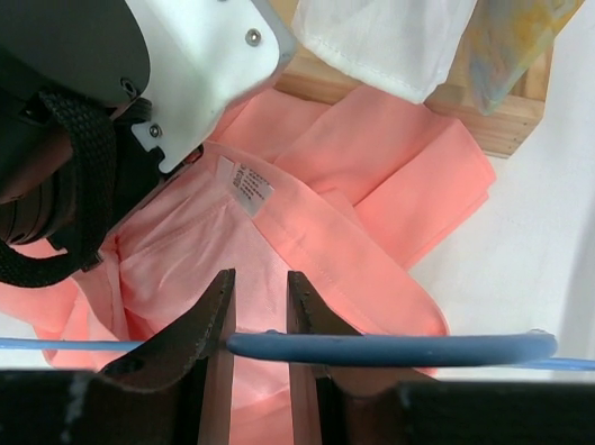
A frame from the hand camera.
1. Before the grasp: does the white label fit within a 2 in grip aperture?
Yes.
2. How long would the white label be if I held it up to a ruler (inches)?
1.5 in.
